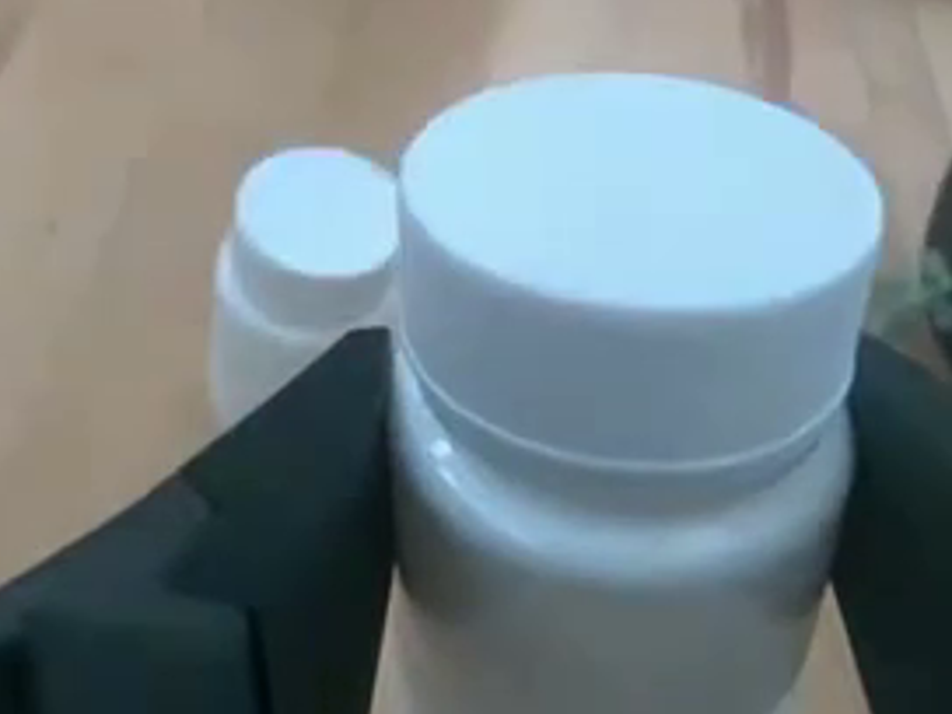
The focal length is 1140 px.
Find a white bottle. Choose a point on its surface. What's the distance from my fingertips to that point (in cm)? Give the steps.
Where the fingertips would meet: at (593, 422), depth ~ 10.9 cm
White bottle: at (635, 211), depth ~ 8.4 cm
Ahead = object depth - fingertip depth = 8.4 - 10.9 = -2.5 cm
Right of the fingertips ~ 0.1 cm
Down from the fingertips ~ -2.0 cm
Straight-line distance = sqrt(ahead**2 + right**2 + down**2) = sqrt((-2.5)**2 + 0.1**2 + (-2.0)**2) = 3.2 cm
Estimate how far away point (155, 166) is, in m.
0.321
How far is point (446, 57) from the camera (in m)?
0.381
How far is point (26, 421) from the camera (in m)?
0.262
